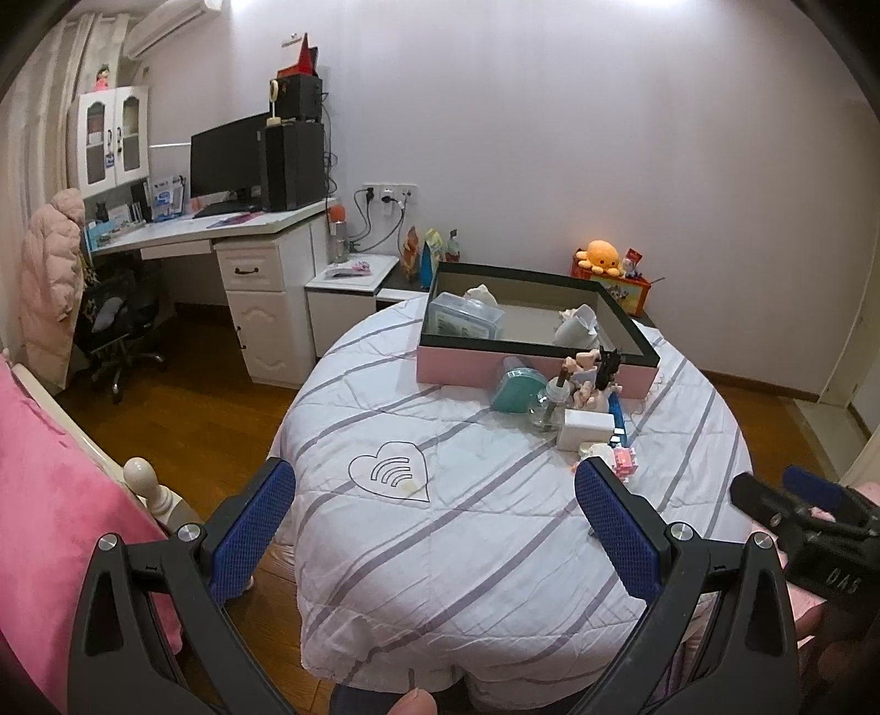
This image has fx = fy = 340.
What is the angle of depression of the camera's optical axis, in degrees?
Around 35°

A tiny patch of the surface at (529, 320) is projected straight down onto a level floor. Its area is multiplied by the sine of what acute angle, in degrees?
Around 87°

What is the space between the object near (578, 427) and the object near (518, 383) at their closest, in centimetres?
Around 4 cm

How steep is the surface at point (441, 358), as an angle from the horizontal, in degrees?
Around 86°

